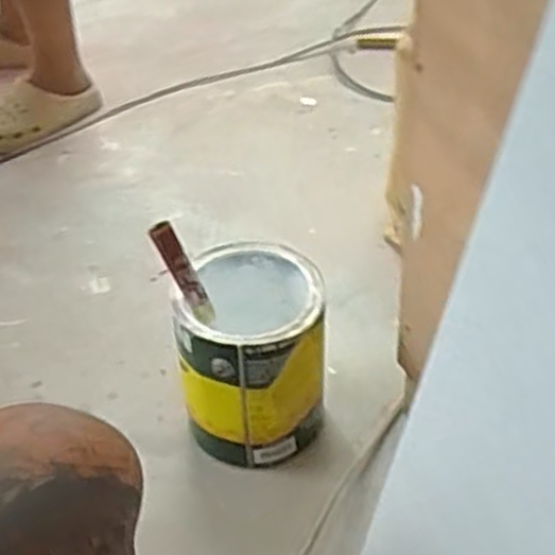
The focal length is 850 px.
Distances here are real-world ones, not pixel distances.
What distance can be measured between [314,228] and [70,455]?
36.32 inches

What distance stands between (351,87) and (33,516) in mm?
1411

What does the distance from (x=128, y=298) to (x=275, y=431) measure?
1.307ft

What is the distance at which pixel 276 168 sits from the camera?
1.466 m

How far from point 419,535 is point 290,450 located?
391mm

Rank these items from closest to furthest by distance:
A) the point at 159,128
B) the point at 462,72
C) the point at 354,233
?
the point at 462,72
the point at 354,233
the point at 159,128

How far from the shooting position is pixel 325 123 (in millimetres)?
1639

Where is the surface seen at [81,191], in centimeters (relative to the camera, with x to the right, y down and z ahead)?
(-34.1, -14.9, 148.4)

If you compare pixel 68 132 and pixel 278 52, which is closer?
pixel 68 132

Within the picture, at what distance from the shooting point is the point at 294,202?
138.3 centimetres

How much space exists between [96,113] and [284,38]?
49.6cm

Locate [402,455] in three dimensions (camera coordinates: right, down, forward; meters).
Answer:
(0.086, 0.123, 0.584)

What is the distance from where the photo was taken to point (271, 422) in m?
0.943

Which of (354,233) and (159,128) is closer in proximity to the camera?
(354,233)

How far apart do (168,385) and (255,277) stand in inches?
8.26

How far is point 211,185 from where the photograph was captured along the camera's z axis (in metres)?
1.467

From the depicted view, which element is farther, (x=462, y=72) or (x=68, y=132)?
(x=68, y=132)

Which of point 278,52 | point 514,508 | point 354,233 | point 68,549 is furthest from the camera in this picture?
point 278,52

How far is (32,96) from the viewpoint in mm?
1641

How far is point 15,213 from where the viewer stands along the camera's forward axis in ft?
4.797

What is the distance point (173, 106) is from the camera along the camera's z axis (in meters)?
1.707

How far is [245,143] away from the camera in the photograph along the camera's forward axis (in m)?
1.541

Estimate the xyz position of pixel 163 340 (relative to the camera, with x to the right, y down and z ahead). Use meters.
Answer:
(-0.156, 0.086, 1.175)
